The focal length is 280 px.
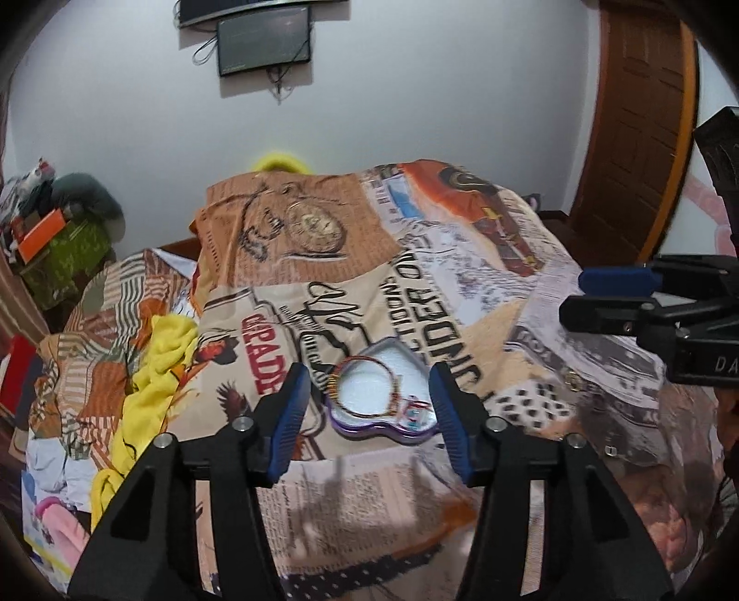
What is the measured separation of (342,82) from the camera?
1000 mm

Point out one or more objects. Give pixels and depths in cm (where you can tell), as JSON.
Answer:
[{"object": "dark screen", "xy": [264, 41]}, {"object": "bed", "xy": [530, 287], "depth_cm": 35.8}, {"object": "beaded bracelet", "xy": [364, 383]}, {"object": "yellow cloth", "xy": [153, 364], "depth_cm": 31.7}, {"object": "heart-shaped tin", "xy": [383, 402], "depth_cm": 23.5}]

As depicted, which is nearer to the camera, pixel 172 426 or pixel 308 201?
pixel 172 426

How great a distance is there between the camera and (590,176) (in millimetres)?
1438

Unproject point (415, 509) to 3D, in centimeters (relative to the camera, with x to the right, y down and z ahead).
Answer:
(3.5, 16.6, 17.6)

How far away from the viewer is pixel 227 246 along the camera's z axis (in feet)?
1.497

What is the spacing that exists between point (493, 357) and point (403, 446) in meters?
0.124

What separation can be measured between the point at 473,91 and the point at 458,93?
0.097 m

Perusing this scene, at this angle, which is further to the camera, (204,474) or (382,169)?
(382,169)

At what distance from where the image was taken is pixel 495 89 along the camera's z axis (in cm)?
113.1

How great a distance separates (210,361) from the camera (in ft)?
0.866

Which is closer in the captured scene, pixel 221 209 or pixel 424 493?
pixel 424 493

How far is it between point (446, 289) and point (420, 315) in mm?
64

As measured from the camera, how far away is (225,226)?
465 mm

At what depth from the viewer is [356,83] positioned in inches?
39.94

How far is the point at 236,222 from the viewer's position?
456 millimetres

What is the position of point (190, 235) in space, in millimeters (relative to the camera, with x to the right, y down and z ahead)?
(-950, -331, 1249)

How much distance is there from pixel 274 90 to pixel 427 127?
30.36 inches
